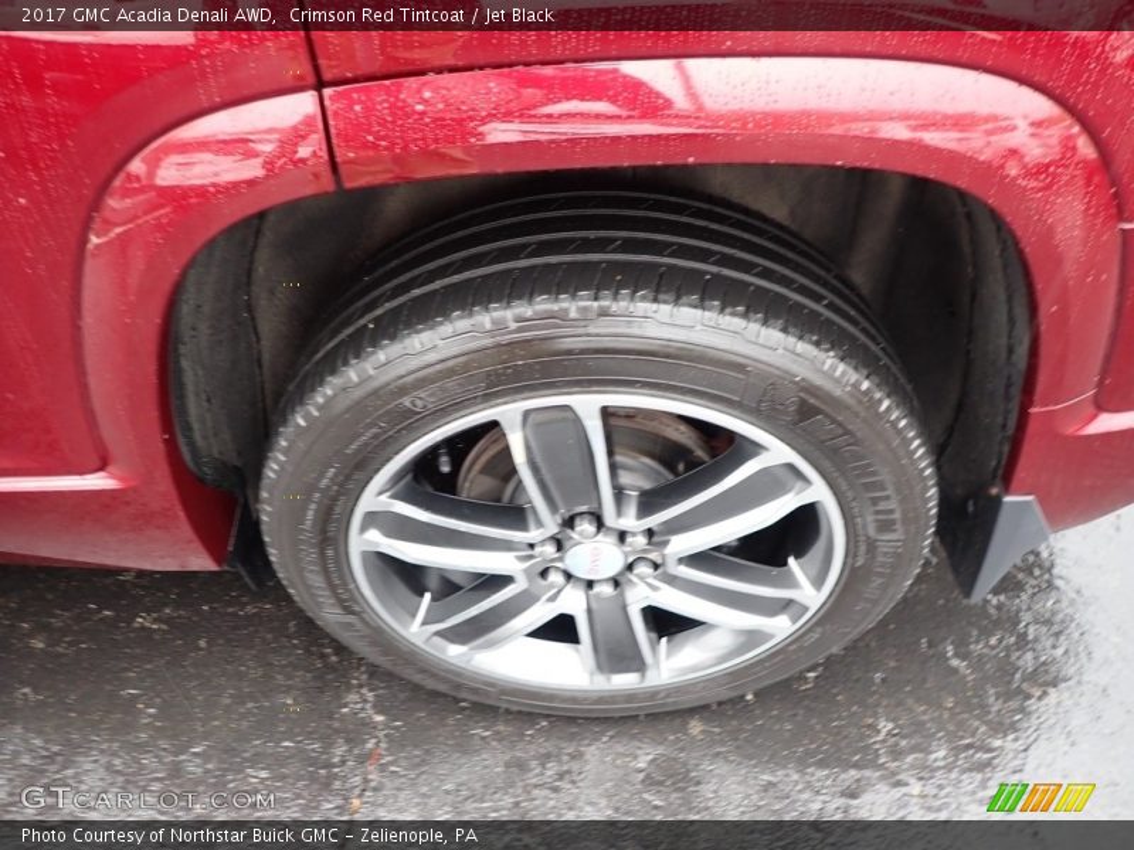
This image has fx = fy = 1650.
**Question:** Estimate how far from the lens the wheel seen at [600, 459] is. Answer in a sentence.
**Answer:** It's roughly 6.0 feet from the lens.

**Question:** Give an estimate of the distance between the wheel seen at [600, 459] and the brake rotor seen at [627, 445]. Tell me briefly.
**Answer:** Estimated: 0.5 feet.

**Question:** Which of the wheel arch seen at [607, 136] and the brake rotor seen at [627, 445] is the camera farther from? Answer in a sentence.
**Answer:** My answer is the brake rotor.

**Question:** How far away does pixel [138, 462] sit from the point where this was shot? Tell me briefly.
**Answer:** Close to 6.0 feet.

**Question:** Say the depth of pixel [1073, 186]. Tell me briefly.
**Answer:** About 5.3 feet from the camera.

